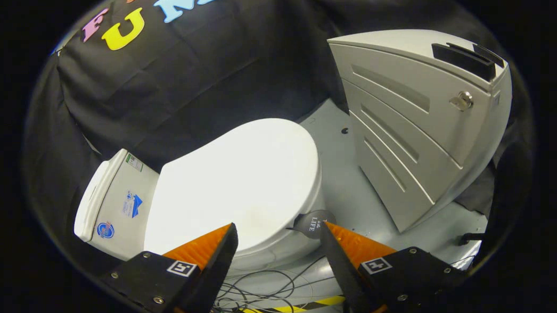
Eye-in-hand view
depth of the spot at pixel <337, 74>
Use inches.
37.9 inches
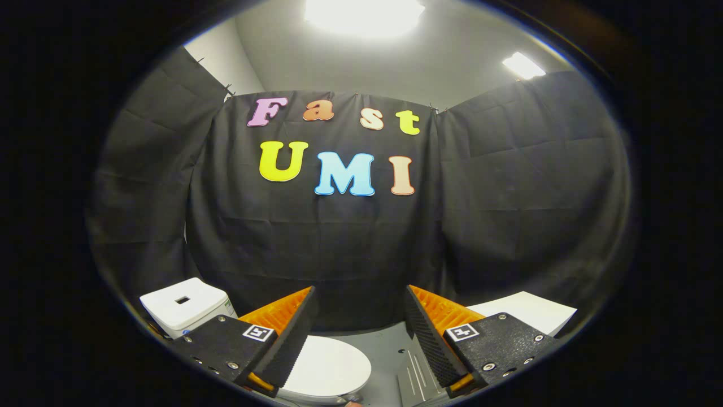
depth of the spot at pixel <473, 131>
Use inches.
37.8 inches
